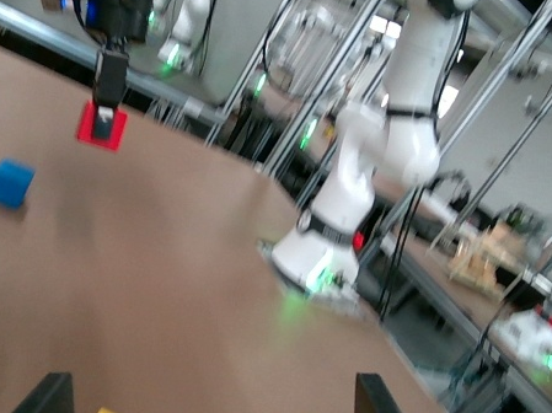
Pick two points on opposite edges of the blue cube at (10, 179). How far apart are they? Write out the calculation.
Real span ≈ 6.8 cm
Edge pixels: (1, 204), (17, 162)
Apparent span = √((17 − 1)² + (204 − 162)²) = 45 px
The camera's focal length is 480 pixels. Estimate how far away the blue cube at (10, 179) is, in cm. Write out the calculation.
Distance = focal length × real span ÷ apparent span = 480 × 6.8 ÷ 45 = 72.5 cm
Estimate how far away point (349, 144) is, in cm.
100.6
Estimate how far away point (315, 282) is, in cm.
101.8
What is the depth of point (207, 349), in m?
0.678
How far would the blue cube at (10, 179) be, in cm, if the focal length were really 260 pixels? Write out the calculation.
Distance = focal length × real span ÷ apparent span = 260 × 6.8 ÷ 45 = 39.3 cm
